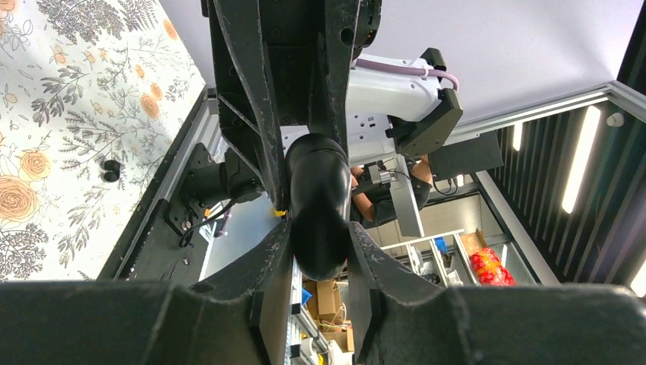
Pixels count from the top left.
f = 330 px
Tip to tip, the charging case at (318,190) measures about 60 mm.
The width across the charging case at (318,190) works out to 23 mm.
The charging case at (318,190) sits 118 mm from the camera.
